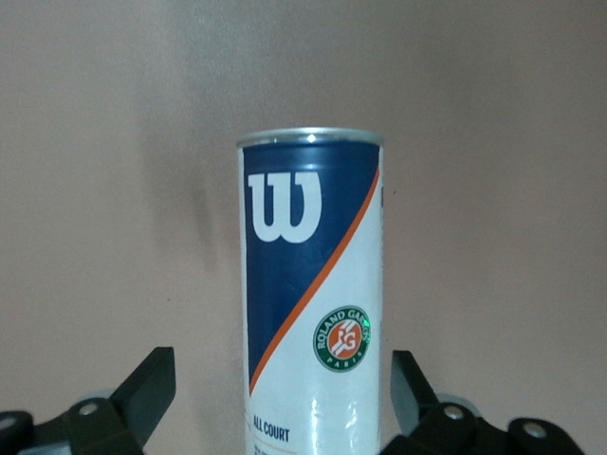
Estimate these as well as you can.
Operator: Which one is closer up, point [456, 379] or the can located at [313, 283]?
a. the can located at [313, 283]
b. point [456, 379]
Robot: a
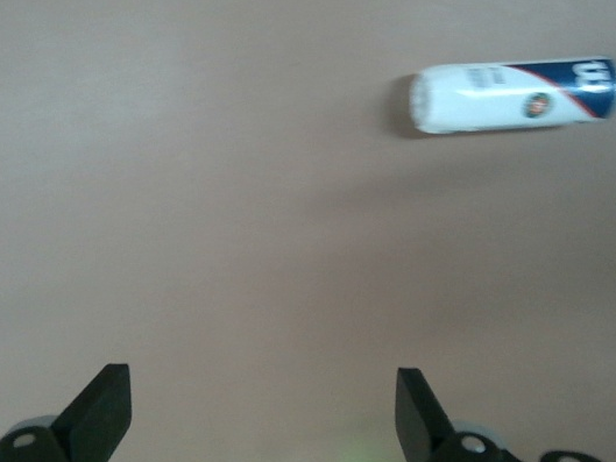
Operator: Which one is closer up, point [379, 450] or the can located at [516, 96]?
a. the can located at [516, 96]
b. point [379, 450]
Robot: a
